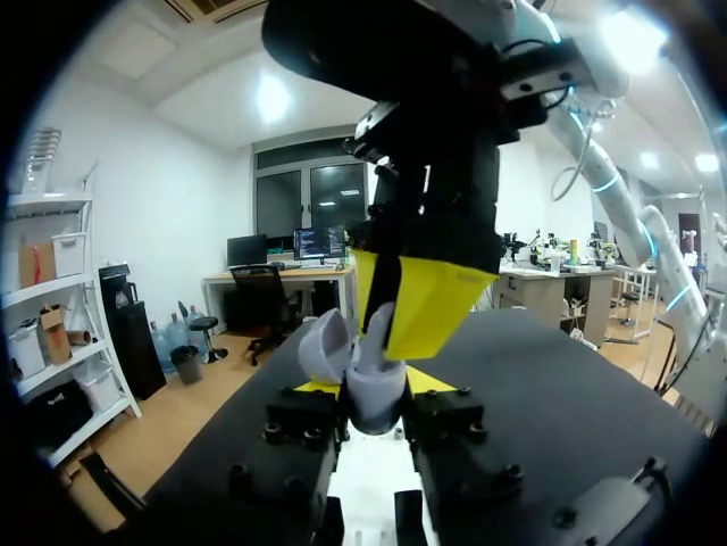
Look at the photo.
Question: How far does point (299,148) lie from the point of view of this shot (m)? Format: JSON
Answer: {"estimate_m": 2.846}

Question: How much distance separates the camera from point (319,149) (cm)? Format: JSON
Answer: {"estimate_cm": 283.1}

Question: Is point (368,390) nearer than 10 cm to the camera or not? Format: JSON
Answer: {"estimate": true}

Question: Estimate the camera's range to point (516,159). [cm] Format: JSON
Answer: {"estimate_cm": 234.1}

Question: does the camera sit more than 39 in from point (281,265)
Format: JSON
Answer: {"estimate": true}

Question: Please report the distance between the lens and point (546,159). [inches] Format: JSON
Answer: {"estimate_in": 89.2}

